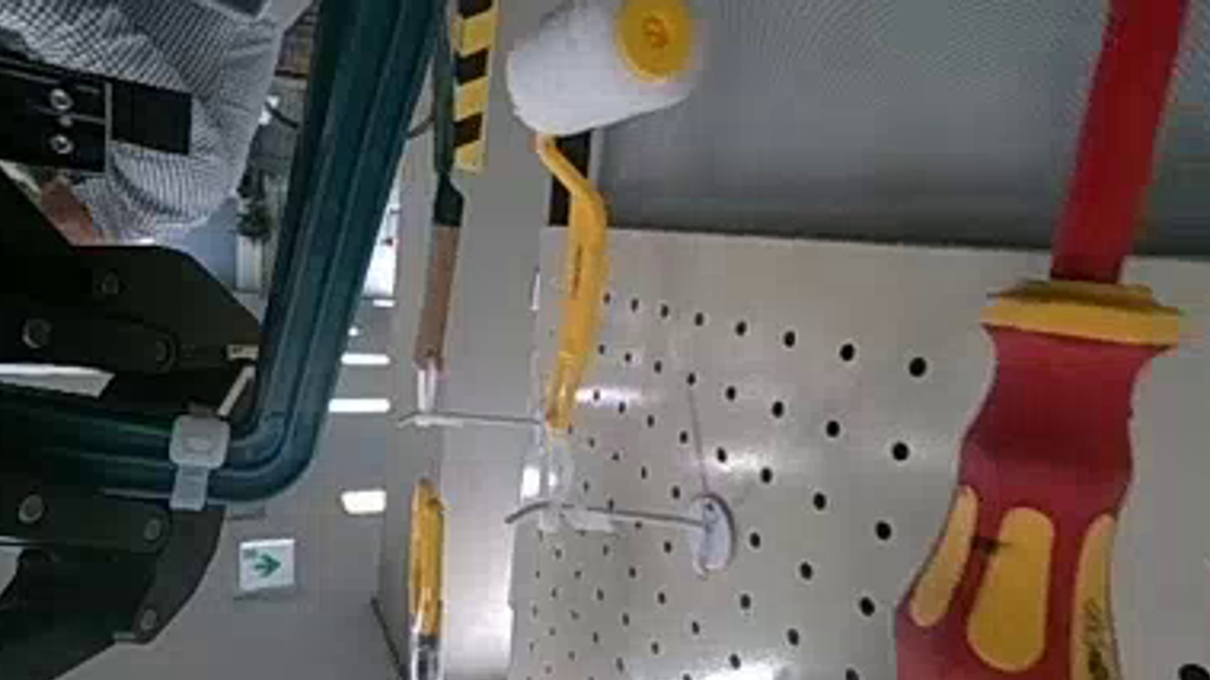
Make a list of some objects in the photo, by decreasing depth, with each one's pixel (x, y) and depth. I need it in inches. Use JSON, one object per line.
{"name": "metal pegboard hook", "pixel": [707, 521], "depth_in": 12.5}
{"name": "yellow handled tool", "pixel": [589, 247], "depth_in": 10.1}

